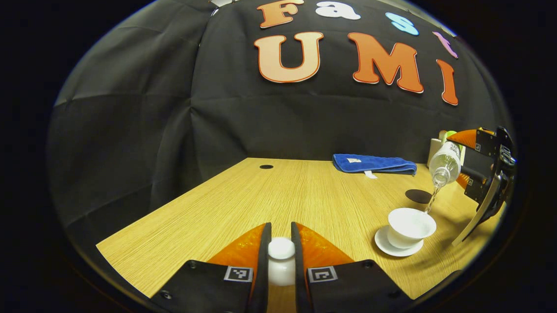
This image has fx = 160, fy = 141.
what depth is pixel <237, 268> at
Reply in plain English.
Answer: The depth of pixel <237, 268> is 6 cm.
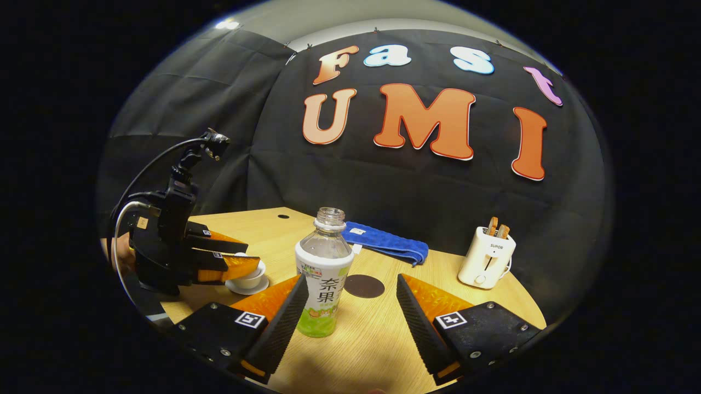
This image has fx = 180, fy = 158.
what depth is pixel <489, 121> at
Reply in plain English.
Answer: The depth of pixel <489, 121> is 37 cm.
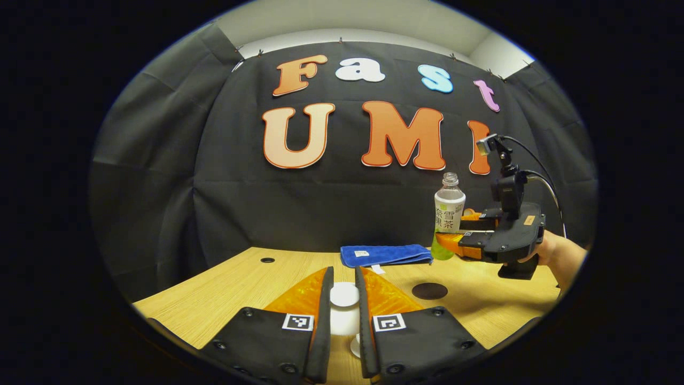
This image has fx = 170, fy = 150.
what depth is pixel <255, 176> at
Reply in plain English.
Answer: The depth of pixel <255, 176> is 63 cm.
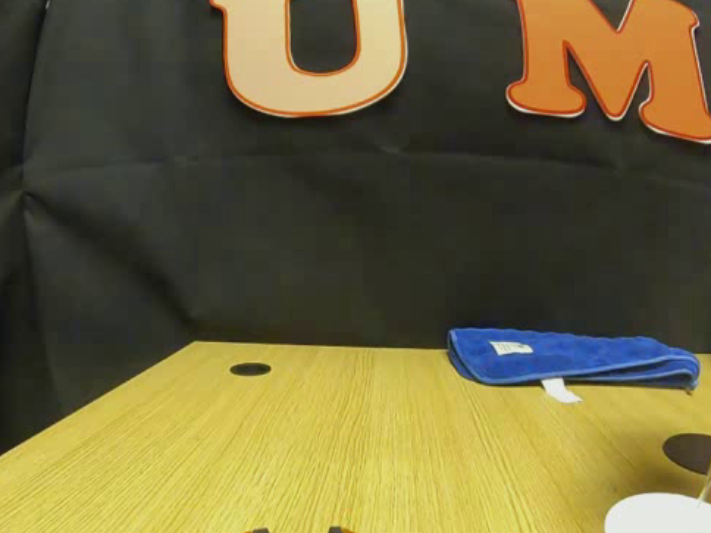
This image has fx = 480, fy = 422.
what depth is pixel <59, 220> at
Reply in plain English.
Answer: The depth of pixel <59, 220> is 62 cm.
